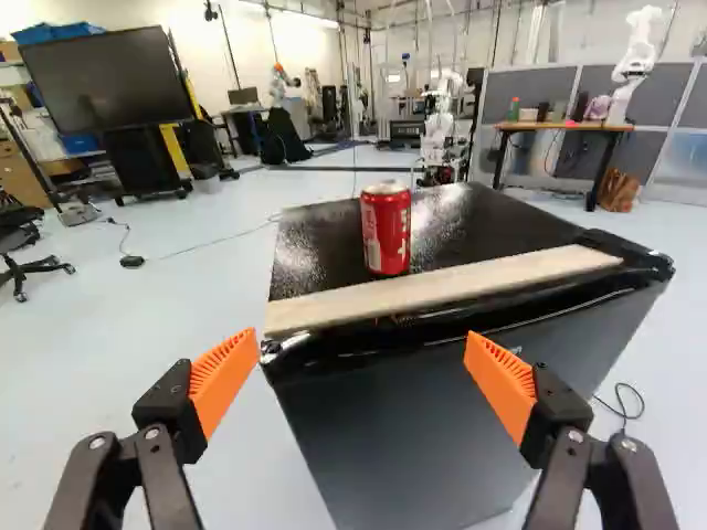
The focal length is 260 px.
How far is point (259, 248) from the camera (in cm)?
217.0
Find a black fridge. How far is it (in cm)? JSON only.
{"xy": [411, 442], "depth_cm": 37.6}
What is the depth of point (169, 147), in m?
3.979
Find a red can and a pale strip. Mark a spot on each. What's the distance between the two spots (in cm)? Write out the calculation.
Red can: pixel (384, 229), depth ≈ 31.0 cm
Pale strip: pixel (442, 290), depth ≈ 29.9 cm
Difference in the image plane ≈ 9.6 cm
Depth difference = 31.0 − 29.9 = 1.1 cm
Straight-line distance = √(difference in the image plane² + depth difference²) = √(9.6² + 1.1²) = 9.7 cm
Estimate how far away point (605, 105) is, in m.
2.283
